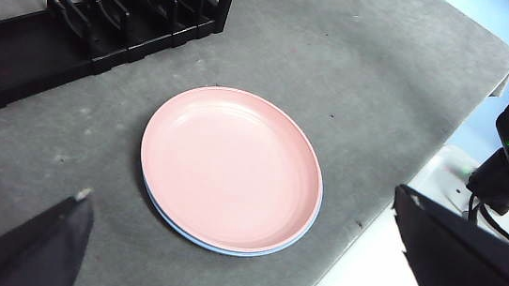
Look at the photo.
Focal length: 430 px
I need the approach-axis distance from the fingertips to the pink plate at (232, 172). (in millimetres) 316 millimetres
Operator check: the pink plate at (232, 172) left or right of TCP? left
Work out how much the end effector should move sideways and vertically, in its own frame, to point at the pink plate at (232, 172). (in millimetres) left by 15 millimetres, then down by 176 millimetres
